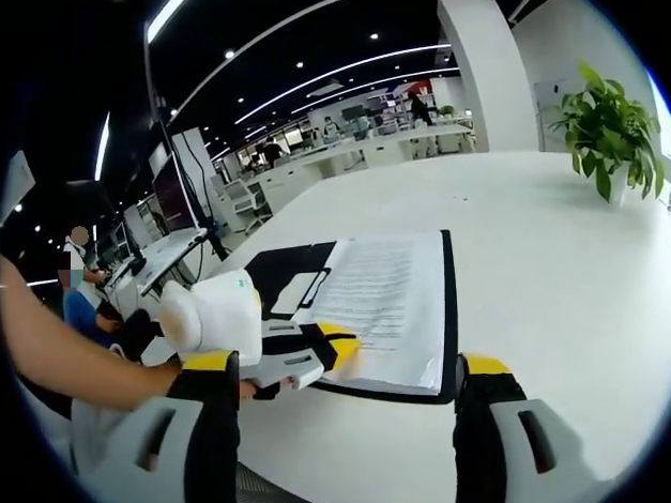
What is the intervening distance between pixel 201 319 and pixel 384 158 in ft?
8.07

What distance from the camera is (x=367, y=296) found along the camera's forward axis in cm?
30.3

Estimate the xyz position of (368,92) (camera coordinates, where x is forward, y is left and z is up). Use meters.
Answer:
(5.353, -0.917, 4.645)

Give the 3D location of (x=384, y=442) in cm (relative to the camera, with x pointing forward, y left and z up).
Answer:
(14.4, -4.2, -17.0)

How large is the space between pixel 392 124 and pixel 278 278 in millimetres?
4145

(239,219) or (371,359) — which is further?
(239,219)

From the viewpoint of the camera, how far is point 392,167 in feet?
3.22

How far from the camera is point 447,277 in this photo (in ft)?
0.95

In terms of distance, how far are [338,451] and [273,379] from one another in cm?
9.6

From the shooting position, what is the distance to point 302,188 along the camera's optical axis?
2.71 meters

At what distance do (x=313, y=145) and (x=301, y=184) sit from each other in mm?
3543

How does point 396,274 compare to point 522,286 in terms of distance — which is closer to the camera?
point 522,286

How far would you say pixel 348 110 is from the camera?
4.98m

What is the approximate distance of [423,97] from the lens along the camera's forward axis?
5.01 metres

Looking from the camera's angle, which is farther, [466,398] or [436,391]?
[436,391]

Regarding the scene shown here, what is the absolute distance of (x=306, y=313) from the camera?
31.9cm

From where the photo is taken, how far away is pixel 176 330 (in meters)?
0.10
